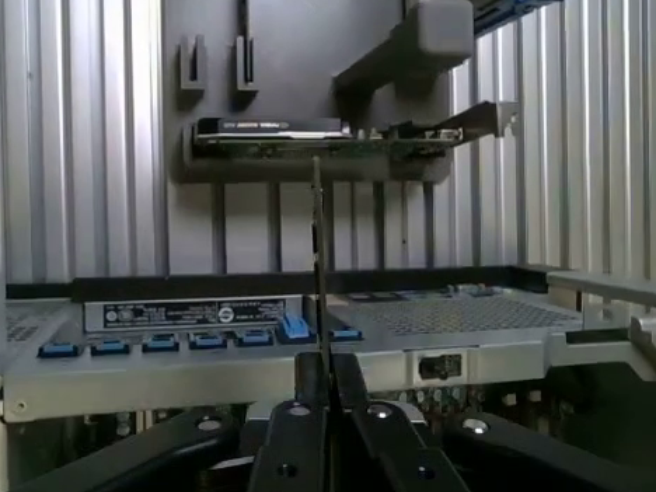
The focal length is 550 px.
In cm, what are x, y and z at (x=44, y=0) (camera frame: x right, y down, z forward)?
(-18.5, -16.0, 33.6)

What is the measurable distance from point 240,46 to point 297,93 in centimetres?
5.3

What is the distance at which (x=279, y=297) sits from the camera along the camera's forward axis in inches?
14.95

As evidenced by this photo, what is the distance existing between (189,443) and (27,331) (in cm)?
19.8

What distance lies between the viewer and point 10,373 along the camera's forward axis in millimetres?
195

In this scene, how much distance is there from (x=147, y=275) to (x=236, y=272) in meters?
0.062

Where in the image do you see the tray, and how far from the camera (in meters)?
(213, 0), 0.361 meters

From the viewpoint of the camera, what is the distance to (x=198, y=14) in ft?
1.178

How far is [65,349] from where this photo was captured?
0.216 m

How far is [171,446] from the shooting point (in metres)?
0.096

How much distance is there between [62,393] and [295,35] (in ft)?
0.924

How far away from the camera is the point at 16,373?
19.6 cm

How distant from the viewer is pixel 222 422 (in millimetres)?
106

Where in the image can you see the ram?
(317, 244)

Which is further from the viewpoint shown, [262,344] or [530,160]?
[530,160]

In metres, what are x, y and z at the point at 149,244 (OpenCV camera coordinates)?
(-0.122, -0.001, 0.368)

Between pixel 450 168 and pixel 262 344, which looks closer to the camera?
pixel 262 344

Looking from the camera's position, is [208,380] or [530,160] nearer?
[208,380]

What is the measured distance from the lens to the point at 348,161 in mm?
400
